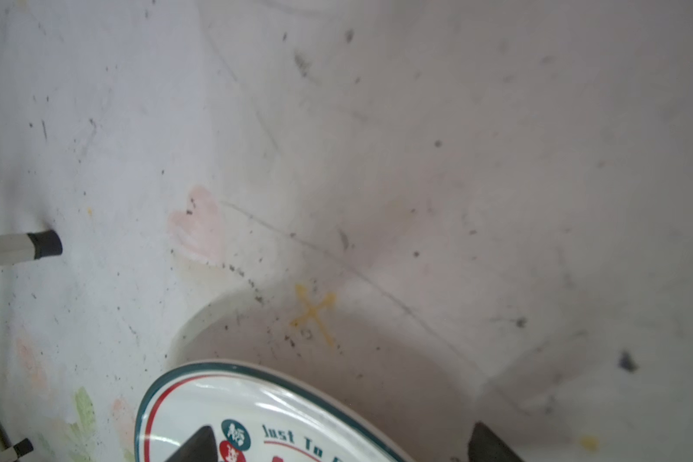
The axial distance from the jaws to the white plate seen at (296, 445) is 1.6 centimetres.
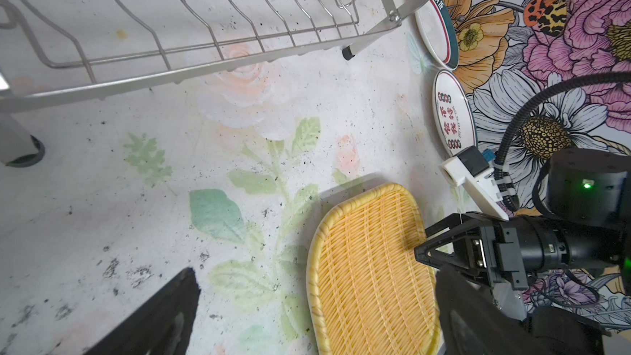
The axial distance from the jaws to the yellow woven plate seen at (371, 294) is 10.7 centimetres.
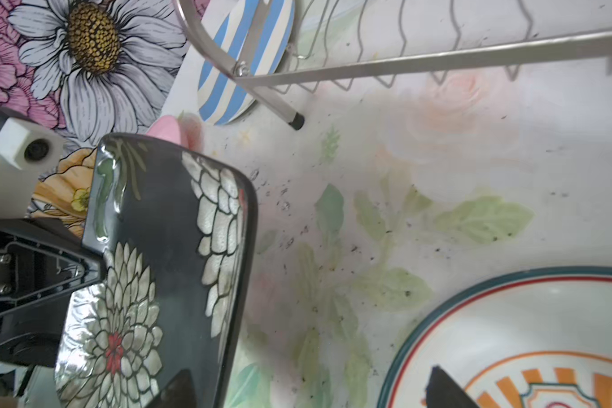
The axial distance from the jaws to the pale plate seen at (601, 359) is 3.5 centimetres.
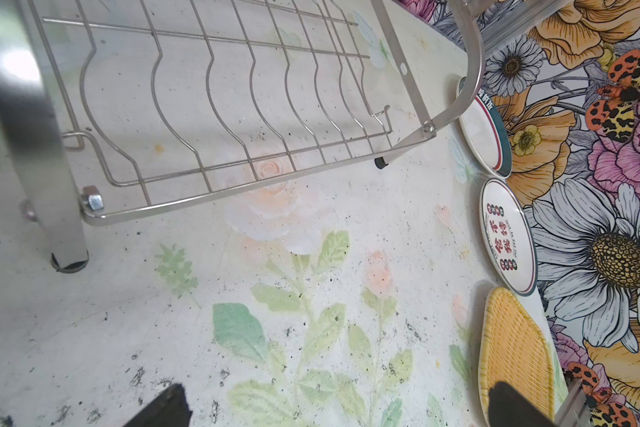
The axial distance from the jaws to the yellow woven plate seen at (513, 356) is 25.8 centimetres.
